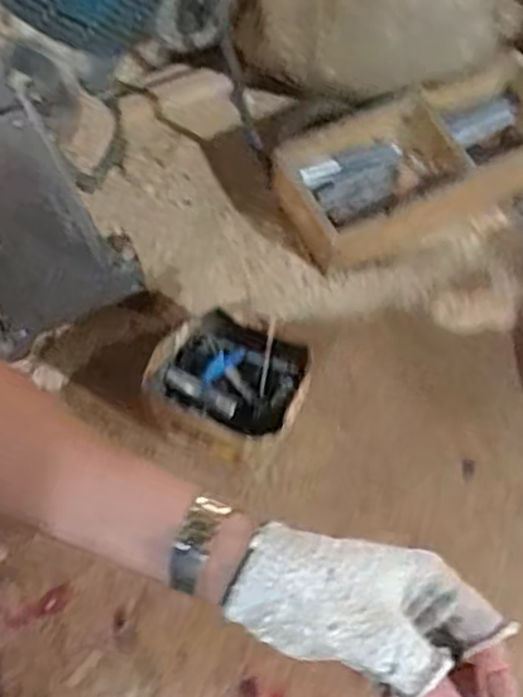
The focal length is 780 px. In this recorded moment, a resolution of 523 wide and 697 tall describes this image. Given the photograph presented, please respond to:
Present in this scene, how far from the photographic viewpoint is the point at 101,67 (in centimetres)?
78.6

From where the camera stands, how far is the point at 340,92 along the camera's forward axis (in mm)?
799

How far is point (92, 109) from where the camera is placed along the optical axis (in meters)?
0.798

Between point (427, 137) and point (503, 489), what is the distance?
0.353 metres

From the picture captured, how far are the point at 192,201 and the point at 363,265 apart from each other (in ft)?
0.597

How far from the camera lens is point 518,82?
0.800 m

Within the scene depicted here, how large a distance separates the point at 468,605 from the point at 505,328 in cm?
40.9

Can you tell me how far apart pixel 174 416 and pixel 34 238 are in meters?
0.224

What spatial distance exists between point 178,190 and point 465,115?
0.299 meters

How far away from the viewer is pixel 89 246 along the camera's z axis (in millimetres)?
720

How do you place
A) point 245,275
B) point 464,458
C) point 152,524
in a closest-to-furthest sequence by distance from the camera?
point 152,524, point 464,458, point 245,275

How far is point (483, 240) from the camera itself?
79.5 cm

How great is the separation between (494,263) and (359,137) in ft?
0.604

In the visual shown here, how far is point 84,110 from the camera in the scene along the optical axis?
0.789 meters

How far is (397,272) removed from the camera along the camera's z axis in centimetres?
77.5

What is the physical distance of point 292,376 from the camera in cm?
68.1

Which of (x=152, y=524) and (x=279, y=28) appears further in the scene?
(x=279, y=28)

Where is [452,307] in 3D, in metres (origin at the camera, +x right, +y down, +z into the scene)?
(0.185, -0.039, 0.756)

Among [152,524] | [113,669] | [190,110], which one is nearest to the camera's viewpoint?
[152,524]

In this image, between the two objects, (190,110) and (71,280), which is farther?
(190,110)

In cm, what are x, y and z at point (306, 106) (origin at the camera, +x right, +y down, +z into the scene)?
(4.6, -24.1, 81.6)

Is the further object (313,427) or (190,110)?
(190,110)

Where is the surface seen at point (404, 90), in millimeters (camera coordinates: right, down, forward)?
(145, -257, 810)
